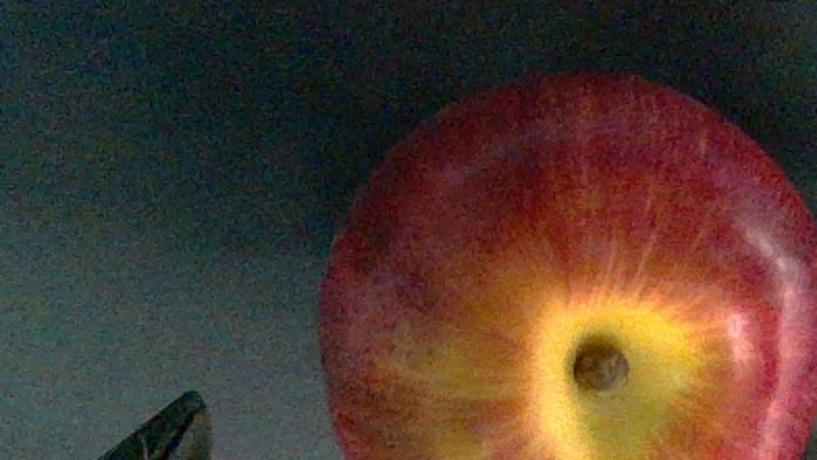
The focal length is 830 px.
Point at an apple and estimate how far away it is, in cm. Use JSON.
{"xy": [578, 336], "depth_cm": 10.0}
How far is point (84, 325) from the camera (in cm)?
15.2
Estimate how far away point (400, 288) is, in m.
0.099
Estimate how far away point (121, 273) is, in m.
0.153
